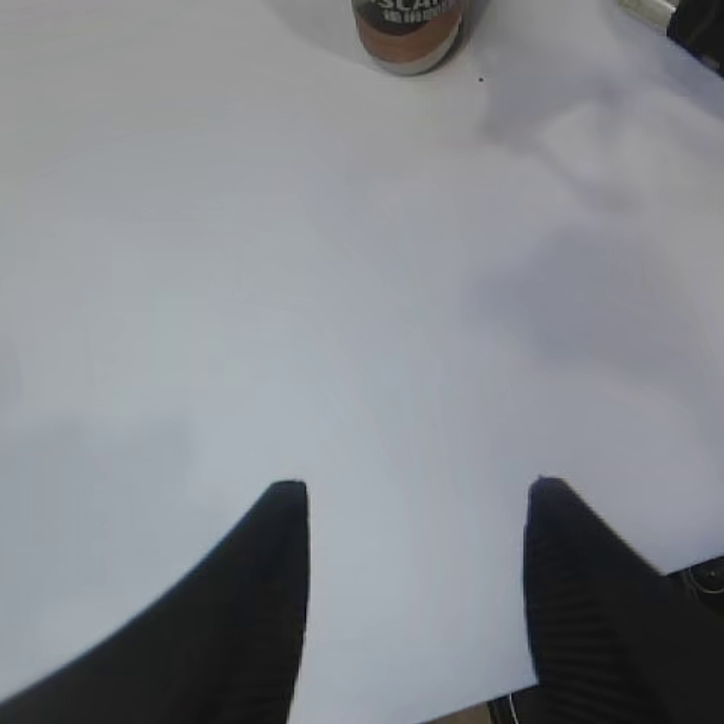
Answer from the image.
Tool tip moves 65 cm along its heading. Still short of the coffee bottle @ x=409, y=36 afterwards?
Nope.
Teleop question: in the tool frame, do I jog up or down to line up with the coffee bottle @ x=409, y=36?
Up.
